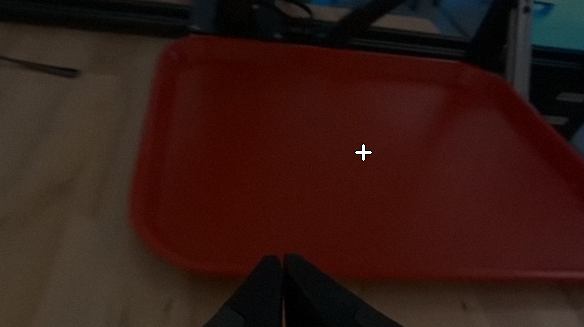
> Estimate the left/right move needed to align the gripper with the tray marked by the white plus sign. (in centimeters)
11.1 cm right.
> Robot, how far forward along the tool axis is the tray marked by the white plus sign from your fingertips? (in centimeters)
Approx. 30.4 cm.
